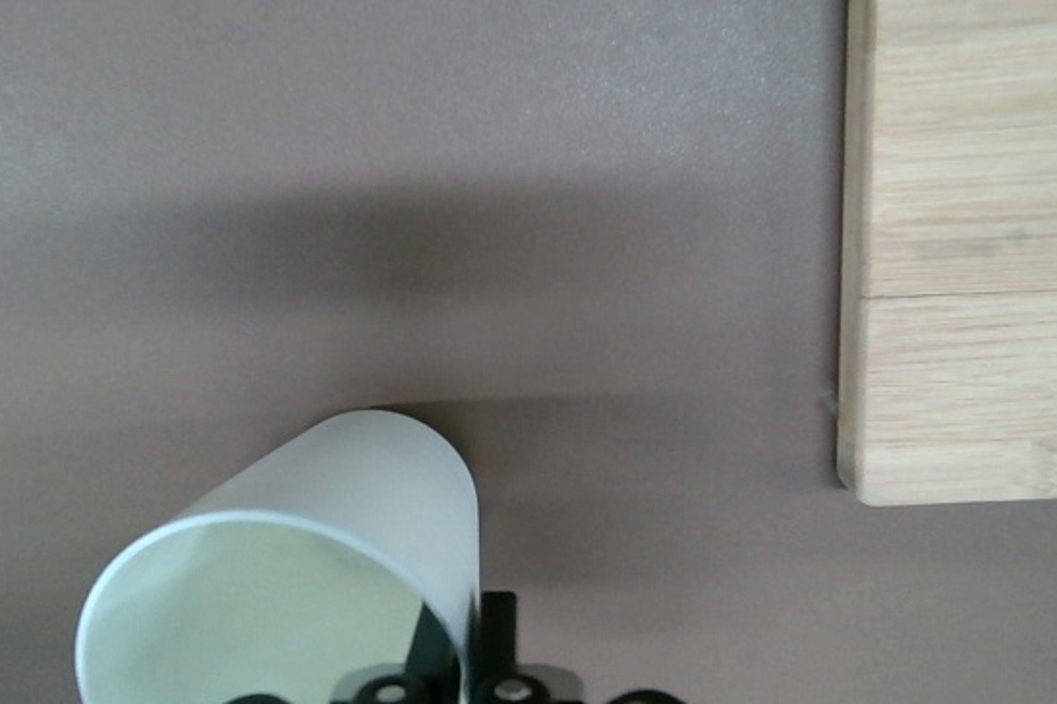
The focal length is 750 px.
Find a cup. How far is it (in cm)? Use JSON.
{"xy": [285, 588], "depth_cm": 19.5}
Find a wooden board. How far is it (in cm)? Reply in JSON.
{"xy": [988, 180], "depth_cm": 17.0}
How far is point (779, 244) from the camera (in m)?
0.19
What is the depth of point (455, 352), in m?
0.20
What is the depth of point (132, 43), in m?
0.19
